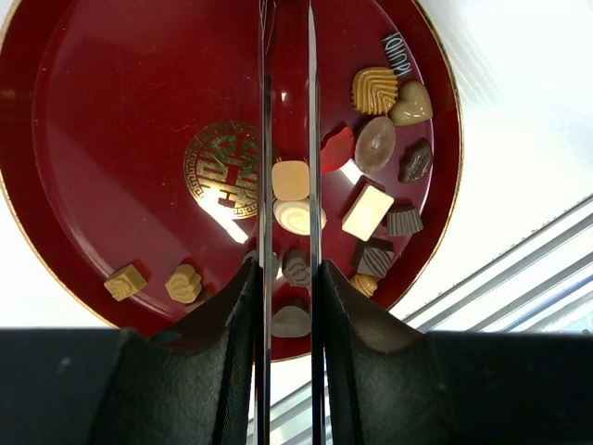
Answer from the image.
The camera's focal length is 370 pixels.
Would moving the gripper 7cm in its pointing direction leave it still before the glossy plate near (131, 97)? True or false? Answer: true
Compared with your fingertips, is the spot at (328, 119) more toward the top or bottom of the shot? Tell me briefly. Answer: The spot at (328, 119) is closer to the top edge than the fingertips.
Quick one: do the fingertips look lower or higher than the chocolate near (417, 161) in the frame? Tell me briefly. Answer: In the frame, the fingertips appear lower than the chocolate near (417, 161).
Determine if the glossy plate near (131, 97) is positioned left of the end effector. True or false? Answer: true
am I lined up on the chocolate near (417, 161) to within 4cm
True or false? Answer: false
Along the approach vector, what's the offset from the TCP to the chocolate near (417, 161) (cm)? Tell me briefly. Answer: Approximately 10.5cm.
